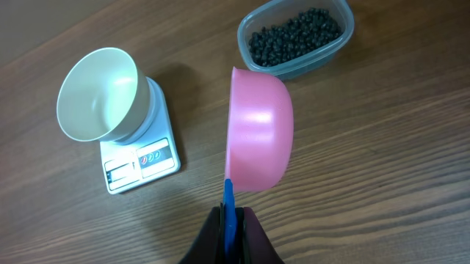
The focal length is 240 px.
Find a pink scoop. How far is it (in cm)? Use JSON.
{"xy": [260, 135], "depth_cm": 10.6}
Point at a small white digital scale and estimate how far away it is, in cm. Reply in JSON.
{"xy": [139, 158], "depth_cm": 43.0}
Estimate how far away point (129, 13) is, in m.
0.568
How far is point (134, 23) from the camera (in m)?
0.554
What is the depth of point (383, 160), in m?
0.334
